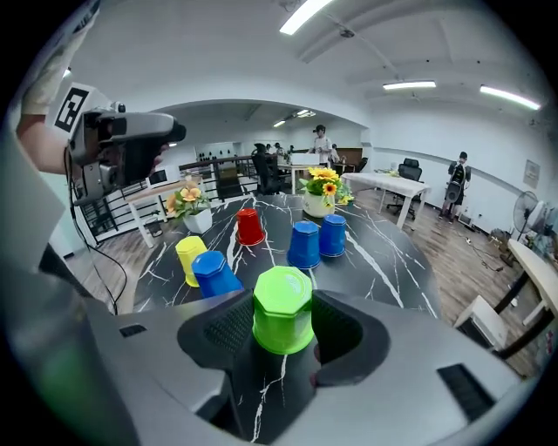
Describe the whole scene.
A gripper holds a green cup over a dark table with white veins, where red, blue and yellow cups stand near two pots of flowers. Behind it is a bright room with white walls, a wood-look floor, tables and chairs. A person in a cap stands in the background, and another gripper is visible on the left.
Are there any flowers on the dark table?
Yes, there are potted flowers standing on the table.
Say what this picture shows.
A wide-angle view from a gripper shows colourful cups and flower pots on a dark marbled table in a large, bright room.
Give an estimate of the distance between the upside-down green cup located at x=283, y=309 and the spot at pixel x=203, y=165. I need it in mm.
around 3026 millimetres
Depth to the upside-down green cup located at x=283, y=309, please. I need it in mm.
around 97 millimetres
